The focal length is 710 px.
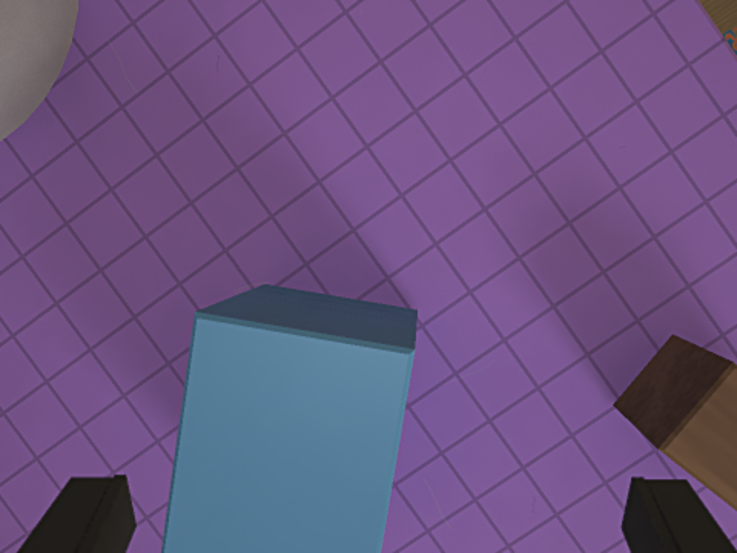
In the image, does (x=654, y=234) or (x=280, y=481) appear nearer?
(x=280, y=481)

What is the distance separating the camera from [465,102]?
8.67 inches

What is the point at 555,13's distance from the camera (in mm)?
216

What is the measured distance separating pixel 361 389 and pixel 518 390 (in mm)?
86

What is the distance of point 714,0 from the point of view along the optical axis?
82.0 centimetres

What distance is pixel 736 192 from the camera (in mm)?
216

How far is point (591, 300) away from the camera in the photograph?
22.2 cm

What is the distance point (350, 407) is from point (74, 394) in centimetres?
12.4

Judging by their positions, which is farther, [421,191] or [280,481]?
[421,191]

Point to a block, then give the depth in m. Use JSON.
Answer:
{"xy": [289, 424], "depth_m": 0.158}

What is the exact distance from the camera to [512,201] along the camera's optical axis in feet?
0.727

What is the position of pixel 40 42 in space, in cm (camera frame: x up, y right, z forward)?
(7.0, -9.7, 21.3)

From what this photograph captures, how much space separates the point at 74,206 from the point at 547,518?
0.184m

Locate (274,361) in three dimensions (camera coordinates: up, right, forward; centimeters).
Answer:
(-1.9, -2.1, 15.7)

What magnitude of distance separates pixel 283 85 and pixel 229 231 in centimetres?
4.9

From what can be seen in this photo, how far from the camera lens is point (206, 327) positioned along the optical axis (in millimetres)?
158

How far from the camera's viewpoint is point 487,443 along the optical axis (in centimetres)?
22.8
